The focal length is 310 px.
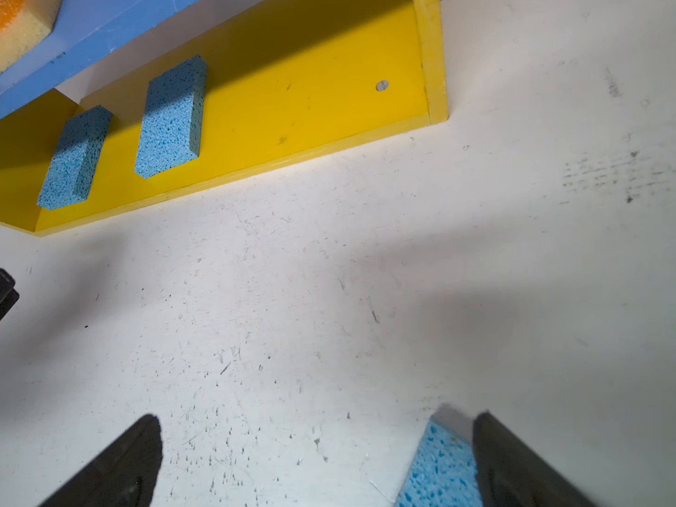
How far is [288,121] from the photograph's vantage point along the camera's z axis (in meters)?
0.271

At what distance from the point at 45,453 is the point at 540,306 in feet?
1.387

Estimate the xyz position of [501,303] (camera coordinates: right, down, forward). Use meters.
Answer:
(0.092, 0.026, 0.185)

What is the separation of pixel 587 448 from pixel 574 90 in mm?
189

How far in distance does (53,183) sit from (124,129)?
10.7cm

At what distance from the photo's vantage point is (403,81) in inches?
9.39

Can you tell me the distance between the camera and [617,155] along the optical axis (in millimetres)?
187

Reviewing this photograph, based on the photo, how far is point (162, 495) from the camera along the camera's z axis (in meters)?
0.223

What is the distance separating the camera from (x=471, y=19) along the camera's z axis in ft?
0.810

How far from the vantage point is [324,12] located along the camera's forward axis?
29.4 centimetres

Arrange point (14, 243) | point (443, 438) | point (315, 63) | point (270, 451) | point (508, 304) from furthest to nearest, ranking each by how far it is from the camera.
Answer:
1. point (14, 243)
2. point (315, 63)
3. point (270, 451)
4. point (508, 304)
5. point (443, 438)

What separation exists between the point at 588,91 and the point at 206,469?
1.116 feet

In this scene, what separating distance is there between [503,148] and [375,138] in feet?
0.286

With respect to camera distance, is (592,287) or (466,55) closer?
(592,287)

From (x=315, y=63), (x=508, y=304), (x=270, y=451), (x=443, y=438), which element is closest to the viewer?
(x=443, y=438)

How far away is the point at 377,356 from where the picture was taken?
0.200m

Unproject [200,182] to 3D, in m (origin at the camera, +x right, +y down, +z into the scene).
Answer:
(-0.131, -0.063, 0.292)

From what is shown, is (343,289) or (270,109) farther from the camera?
(270,109)

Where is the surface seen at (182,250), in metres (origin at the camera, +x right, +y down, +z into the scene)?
(-0.149, -0.002, 0.290)

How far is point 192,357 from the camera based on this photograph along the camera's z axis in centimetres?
24.9

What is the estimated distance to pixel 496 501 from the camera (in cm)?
8.8

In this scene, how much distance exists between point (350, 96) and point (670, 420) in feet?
0.828

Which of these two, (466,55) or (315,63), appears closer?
(466,55)
